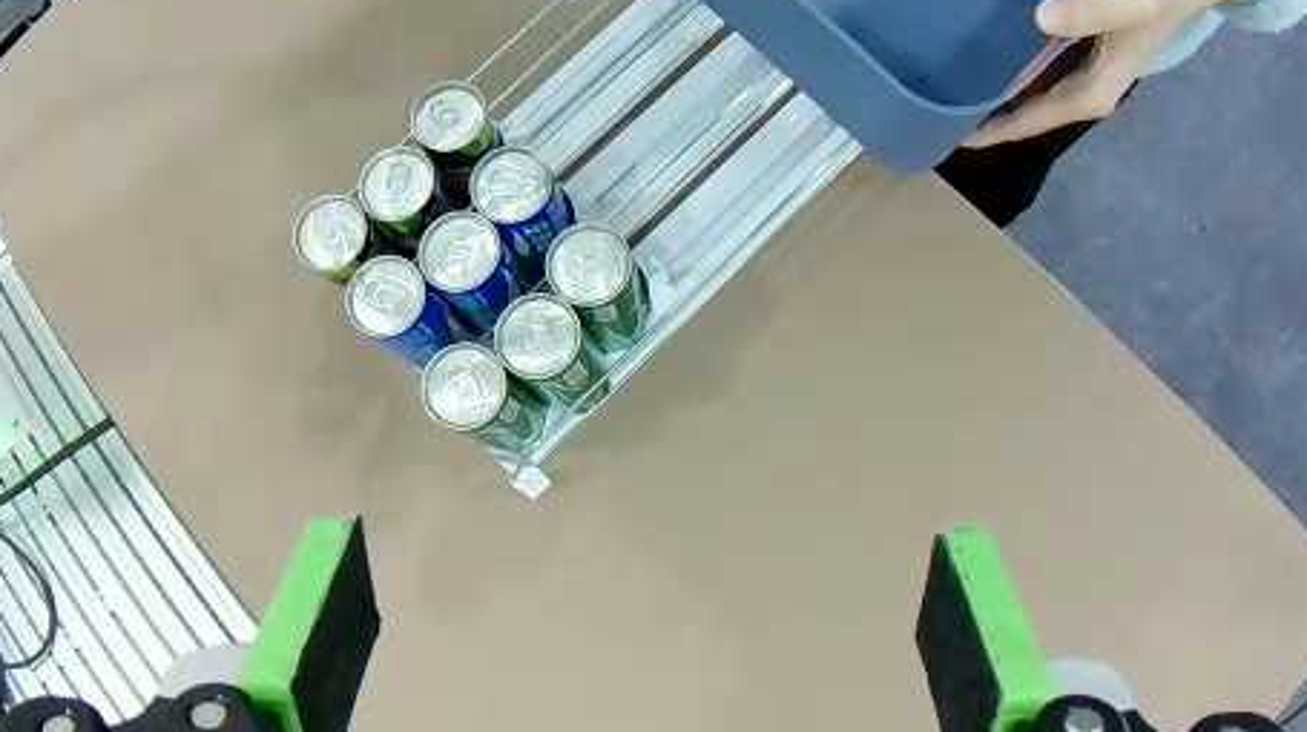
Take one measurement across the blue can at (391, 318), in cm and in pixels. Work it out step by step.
Real size ≈ 4.8 cm
Endpoints: (370, 336), (430, 287)
Size in the image = √((430 − 370)² + (336 − 287)²) = 77 px
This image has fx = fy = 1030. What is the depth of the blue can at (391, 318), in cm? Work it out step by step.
Depth = focal length × real size / size in the image = 1030 × 4.8 / 77 = 64.2 cm
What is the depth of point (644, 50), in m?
0.803
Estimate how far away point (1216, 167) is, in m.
1.667
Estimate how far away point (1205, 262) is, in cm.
162.5
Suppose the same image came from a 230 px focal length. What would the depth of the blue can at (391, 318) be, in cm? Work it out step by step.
Depth = focal length × real size / size in the image = 230 × 4.8 / 77 = 14.3 cm
